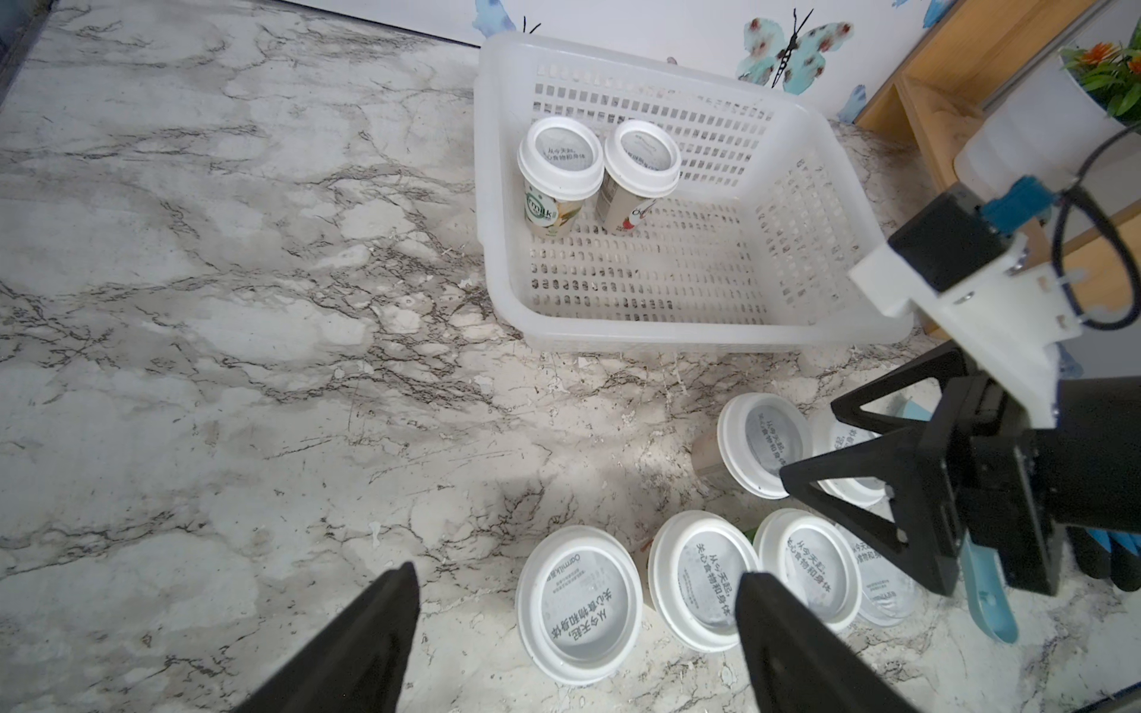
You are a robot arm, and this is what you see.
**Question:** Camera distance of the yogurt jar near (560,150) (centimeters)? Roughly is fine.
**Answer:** 34 centimeters

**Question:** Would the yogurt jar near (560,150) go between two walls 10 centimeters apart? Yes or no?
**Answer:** Yes

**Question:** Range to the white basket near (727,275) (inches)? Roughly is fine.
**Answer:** 17 inches

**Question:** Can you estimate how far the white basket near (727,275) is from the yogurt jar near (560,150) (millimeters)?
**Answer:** 217 millimeters

